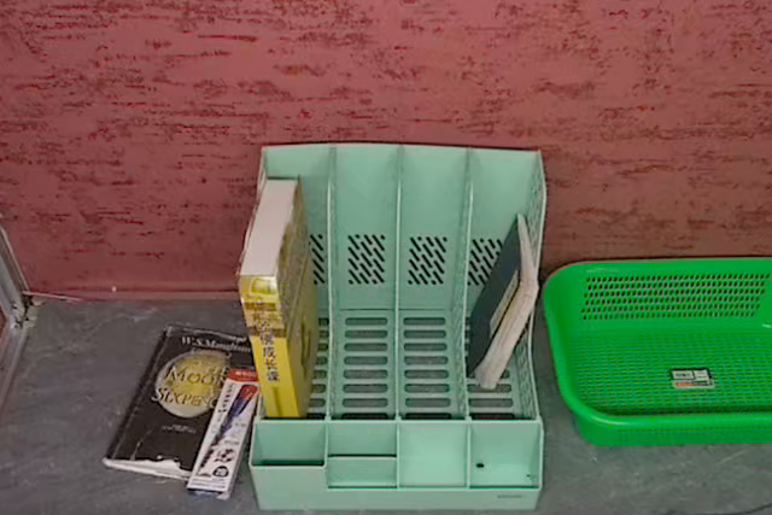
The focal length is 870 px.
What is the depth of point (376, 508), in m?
1.020
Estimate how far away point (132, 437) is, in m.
1.063
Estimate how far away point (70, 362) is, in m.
1.171
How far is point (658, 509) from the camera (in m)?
1.018
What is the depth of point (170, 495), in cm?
103.2
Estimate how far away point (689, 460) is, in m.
1.067
